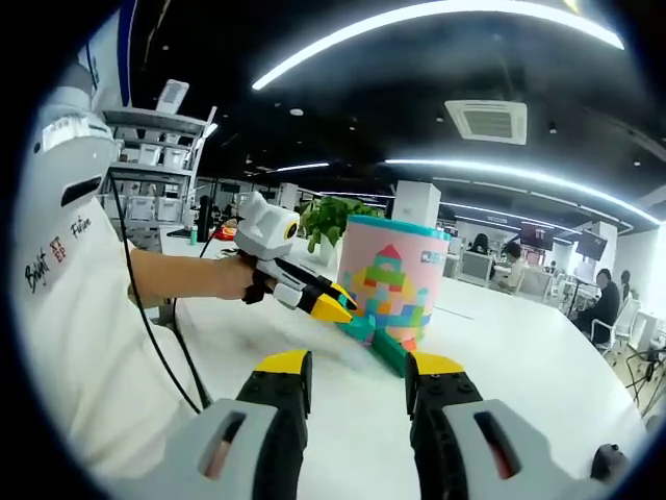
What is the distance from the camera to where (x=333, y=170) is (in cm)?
543.7

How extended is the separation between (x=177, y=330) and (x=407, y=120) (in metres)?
3.39

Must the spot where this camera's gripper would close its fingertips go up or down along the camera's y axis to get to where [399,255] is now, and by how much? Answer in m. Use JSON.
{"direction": "up", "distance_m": 0.052}

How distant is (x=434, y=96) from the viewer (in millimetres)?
1956

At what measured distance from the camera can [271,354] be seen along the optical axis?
0.848 feet

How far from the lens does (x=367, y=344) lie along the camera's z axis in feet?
1.11

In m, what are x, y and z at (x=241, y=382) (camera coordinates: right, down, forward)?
(-0.119, 0.143, 0.189)

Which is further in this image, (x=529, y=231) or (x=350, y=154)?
(x=350, y=154)

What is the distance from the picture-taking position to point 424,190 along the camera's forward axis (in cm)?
487.6

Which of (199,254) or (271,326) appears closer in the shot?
(271,326)

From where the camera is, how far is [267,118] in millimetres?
3215

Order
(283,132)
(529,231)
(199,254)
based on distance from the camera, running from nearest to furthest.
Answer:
(199,254) < (529,231) < (283,132)

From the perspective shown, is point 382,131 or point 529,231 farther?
point 382,131

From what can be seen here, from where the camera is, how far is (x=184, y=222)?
73.39 inches

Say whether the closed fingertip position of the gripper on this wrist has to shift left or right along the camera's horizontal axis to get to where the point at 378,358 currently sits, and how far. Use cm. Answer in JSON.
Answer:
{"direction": "right", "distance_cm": 3.2}

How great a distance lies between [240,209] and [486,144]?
3606mm

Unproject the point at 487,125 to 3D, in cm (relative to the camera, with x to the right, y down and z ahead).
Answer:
(166.5, -154.3, 190.2)

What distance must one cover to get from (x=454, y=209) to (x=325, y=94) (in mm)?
4404

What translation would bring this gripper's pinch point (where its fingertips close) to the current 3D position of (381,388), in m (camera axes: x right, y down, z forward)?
(0.028, 0.111, 0.103)

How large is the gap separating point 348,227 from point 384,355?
0.22 meters

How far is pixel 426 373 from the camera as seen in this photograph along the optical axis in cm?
8.2

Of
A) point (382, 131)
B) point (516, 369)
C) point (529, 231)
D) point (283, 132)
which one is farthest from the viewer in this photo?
point (283, 132)

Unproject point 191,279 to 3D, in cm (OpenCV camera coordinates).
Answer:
(-20.9, 3.5, 23.3)

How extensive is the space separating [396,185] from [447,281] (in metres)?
4.76

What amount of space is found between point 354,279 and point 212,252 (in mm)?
681

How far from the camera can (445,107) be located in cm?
210.0

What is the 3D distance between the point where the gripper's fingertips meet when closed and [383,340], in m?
0.20
